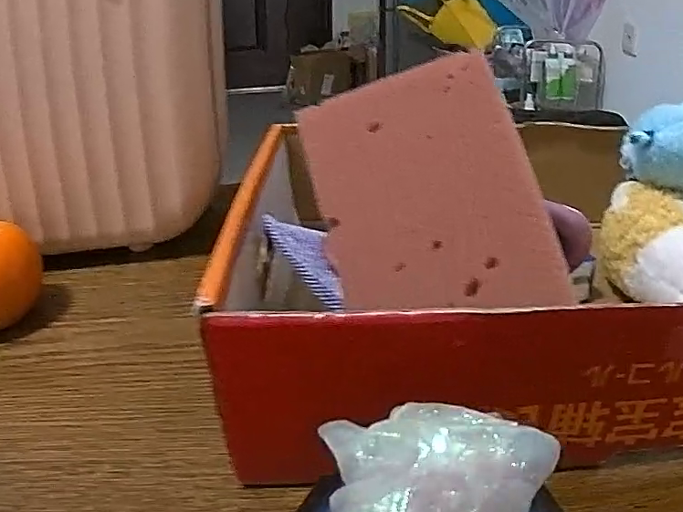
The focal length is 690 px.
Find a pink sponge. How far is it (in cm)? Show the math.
Pixel: (436, 189)
Edge pixels: (329, 236), (533, 172)
Span in the image = √((533 − 329)² + (236 − 172)²) = 214 px
Actual span ≈ 6.9 cm
Depth = focal length × actual span ÷ span in the image = 690 × 6.9 ÷ 214 = 22.2 cm
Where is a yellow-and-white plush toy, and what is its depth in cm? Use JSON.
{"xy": [656, 253], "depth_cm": 30.8}
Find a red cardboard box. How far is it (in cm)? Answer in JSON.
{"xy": [601, 385], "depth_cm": 21.7}
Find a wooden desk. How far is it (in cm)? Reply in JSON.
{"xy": [71, 426], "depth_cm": 25.4}
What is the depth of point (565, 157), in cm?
41.2
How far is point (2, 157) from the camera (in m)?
0.33
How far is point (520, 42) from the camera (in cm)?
210.6
